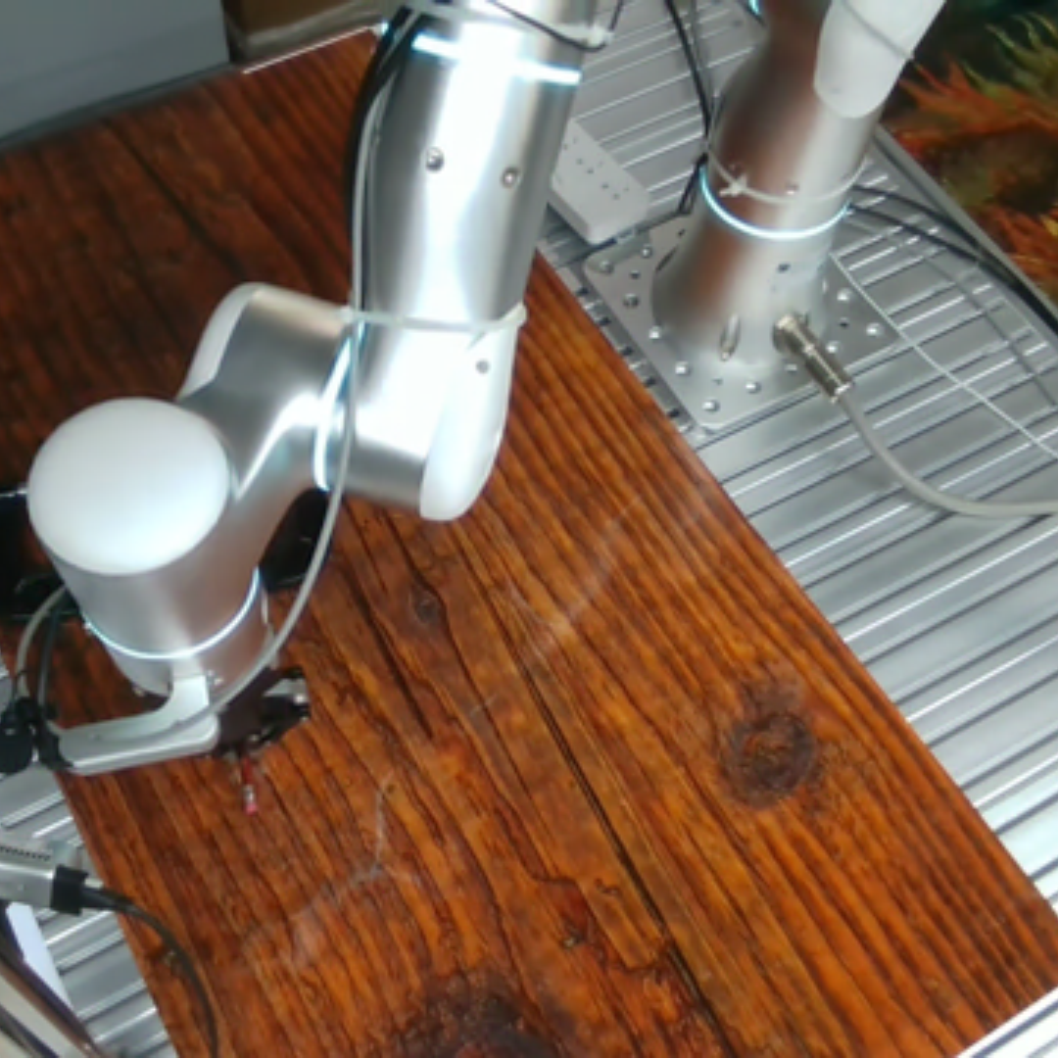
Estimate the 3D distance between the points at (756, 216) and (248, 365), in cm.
56.3
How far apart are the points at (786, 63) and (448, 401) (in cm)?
46.3
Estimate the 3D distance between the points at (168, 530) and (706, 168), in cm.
67.8
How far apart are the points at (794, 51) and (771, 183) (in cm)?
12.4
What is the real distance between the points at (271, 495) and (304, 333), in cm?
8.7
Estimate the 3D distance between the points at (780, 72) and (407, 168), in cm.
45.3
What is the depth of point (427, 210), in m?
0.655
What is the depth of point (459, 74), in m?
0.629
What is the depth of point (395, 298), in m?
0.678
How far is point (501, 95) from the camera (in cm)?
63.3
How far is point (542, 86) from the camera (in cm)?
64.2
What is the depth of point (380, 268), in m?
0.678
